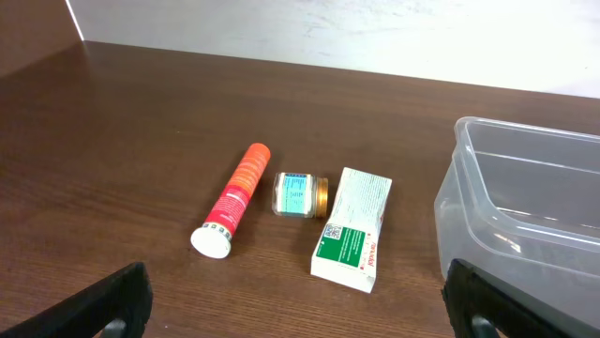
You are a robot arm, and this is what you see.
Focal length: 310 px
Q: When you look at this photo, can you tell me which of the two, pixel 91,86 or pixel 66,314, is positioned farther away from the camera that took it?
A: pixel 91,86
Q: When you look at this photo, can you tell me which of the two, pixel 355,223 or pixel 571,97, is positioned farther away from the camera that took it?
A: pixel 571,97
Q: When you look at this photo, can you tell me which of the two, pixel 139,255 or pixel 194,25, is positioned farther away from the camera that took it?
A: pixel 194,25
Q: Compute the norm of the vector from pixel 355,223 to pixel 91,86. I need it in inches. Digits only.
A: 18.9
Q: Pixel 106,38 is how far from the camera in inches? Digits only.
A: 24.6
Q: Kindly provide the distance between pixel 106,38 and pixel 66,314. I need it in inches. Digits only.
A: 28.7
